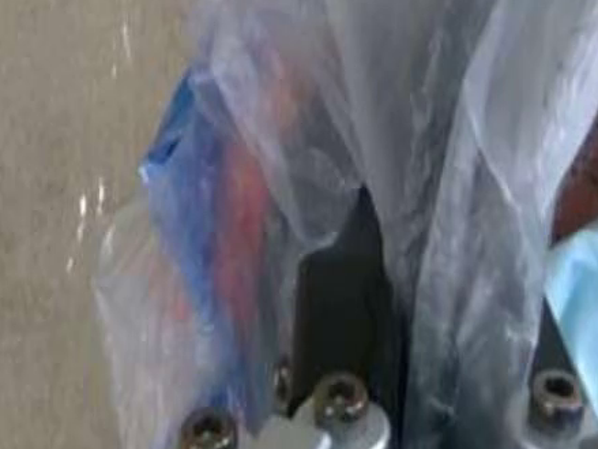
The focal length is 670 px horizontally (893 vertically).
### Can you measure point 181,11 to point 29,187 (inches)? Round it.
5 inches

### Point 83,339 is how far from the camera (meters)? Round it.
0.43 meters

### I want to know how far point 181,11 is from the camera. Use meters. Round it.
0.44 meters

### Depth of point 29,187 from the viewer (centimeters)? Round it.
42 centimeters

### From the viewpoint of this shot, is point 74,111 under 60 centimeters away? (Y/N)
Y

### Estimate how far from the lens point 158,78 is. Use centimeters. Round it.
44 centimeters

